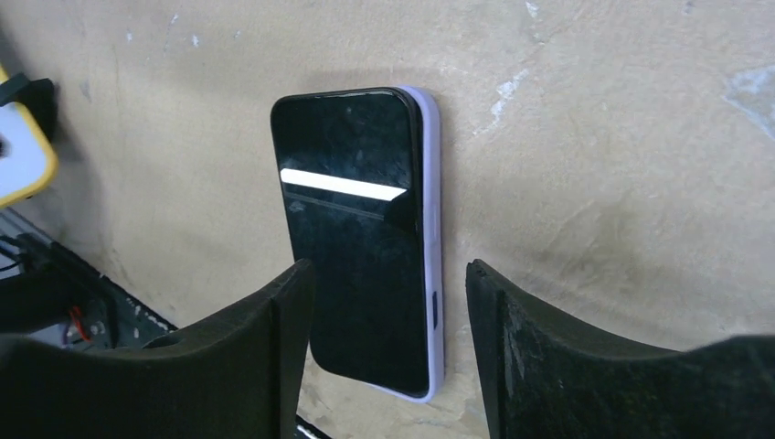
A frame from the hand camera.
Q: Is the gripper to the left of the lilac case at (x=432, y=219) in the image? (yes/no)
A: yes
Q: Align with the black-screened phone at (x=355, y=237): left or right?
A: left
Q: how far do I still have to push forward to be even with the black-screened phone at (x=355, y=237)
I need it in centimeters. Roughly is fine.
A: 3
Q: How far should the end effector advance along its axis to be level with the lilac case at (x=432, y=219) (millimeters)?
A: 25
